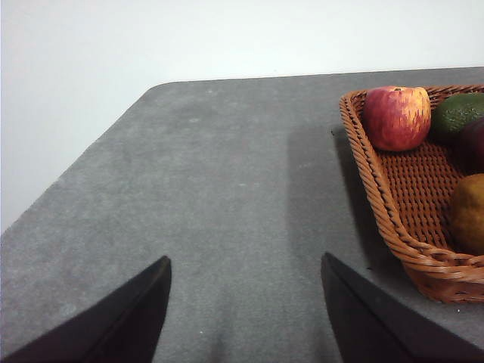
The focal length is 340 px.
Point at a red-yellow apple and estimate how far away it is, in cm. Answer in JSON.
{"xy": [395, 111], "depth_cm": 35.3}
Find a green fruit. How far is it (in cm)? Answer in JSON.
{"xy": [461, 109], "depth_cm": 36.3}
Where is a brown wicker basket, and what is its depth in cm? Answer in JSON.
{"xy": [409, 184], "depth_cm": 33.6}
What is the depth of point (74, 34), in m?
0.683
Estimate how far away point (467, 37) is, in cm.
65.6
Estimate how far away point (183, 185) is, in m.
0.385
